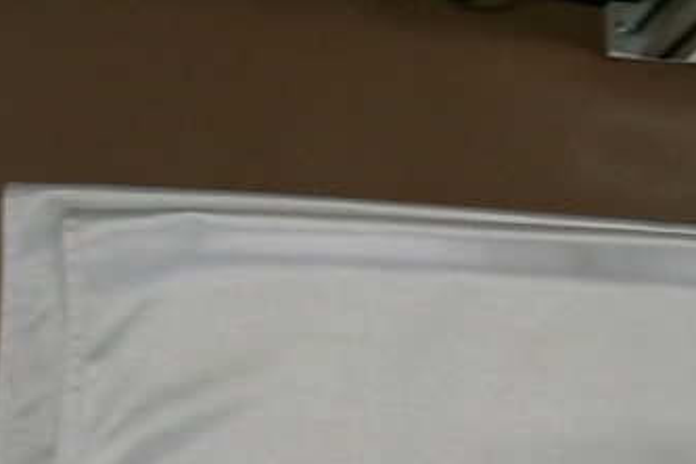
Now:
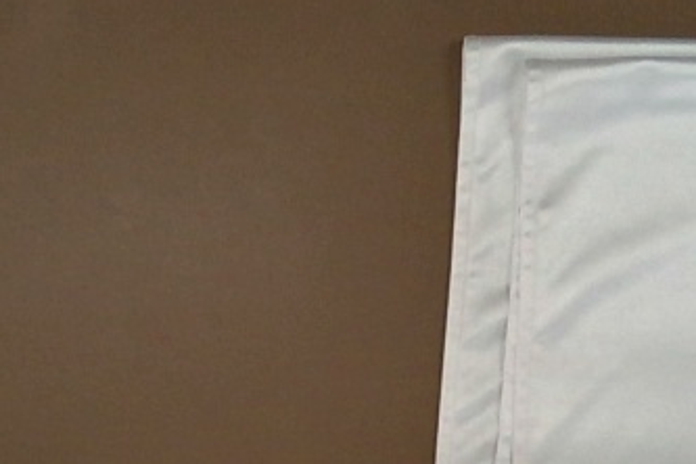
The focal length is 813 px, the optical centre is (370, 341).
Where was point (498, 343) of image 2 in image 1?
out of view
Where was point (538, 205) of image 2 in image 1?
[86, 358]
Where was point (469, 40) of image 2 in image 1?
[9, 187]
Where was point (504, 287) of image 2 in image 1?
[50, 445]
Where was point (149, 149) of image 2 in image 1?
out of view
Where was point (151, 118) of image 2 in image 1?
out of view
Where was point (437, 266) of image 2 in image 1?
out of view
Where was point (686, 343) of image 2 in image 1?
out of view
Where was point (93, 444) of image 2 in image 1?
out of view
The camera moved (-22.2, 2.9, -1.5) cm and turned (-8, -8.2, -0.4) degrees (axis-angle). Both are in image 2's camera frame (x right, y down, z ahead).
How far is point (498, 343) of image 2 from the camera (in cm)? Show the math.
Same point in image 1: out of view, so can't triangulate
Depth by eye ≈ 56.3 cm
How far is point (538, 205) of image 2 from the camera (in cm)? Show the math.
Same point in image 1: (86, 358)
Lens distortion: small
With the camera's turn undone = (86, 358) rotated by (8, 8.2, 0.4) degrees = (210, 244)
Shift in x = 210 − 538 = -328 px
Pixels from centre = 210 − 370 = -160 px
Depth = (focal length × move right − pixels from centre × move ahead) ÷ shift = (813 × (-22.2) − (-160) × (-1.5)) ÷ (-328) = (-18048.6 − 240) ÷ (-328) = -18288.6 ÷ (-328) = 55.8 cm
